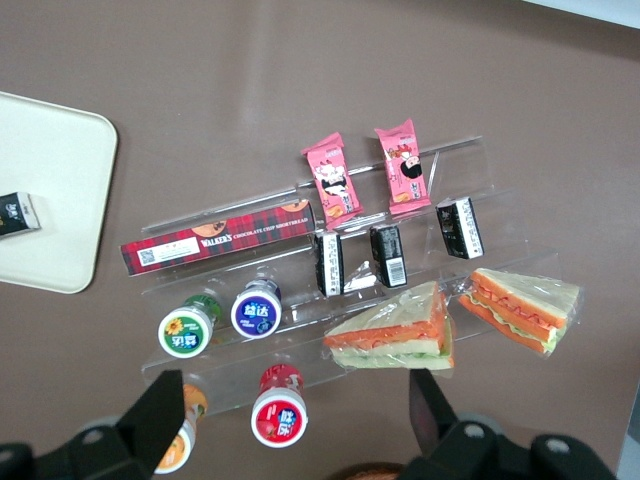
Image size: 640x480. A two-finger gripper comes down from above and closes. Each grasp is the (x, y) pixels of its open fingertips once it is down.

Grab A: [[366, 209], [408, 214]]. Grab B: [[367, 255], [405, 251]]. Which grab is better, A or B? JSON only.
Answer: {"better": "B", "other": "slips"}

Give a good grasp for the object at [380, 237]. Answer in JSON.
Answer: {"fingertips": [[366, 257], [405, 251]]}

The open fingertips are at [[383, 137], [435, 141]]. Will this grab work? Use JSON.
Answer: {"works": false, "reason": "finger_hits_object"}

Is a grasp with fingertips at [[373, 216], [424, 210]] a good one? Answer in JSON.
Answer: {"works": false, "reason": "off_balance"}

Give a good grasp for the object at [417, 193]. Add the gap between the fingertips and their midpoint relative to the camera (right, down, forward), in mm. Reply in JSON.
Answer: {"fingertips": [[372, 177], [424, 168]], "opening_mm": 79, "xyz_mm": [108, -98, 560]}

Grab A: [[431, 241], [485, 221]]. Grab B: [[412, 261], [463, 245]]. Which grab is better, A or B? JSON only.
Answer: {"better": "A", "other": "finger_hits_object"}

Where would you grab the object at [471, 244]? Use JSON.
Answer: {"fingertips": [[436, 237], [479, 220]]}

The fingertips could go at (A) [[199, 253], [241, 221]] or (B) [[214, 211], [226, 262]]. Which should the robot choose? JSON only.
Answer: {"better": "B", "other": "too_narrow"}

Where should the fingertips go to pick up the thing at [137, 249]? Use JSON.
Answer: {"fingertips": [[217, 213], [229, 259]]}

